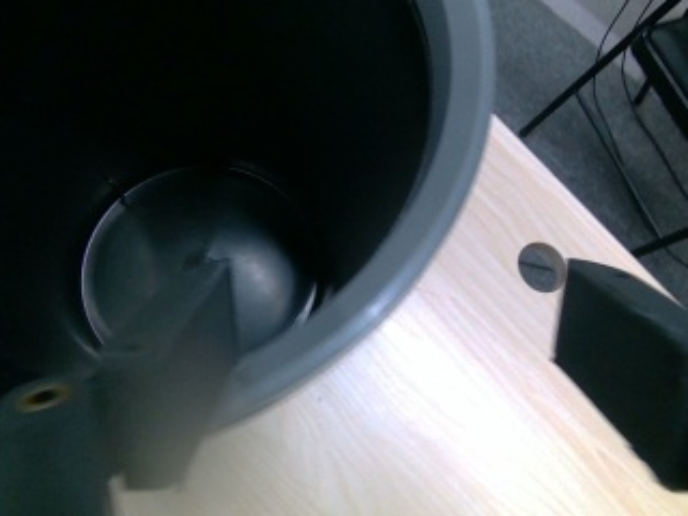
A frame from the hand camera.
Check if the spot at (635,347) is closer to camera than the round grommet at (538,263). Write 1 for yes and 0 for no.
1
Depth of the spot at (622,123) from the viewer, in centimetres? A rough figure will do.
The camera is 135 centimetres from the spot at (622,123).
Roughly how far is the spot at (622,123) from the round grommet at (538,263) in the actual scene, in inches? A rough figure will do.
Estimated: 46 inches.
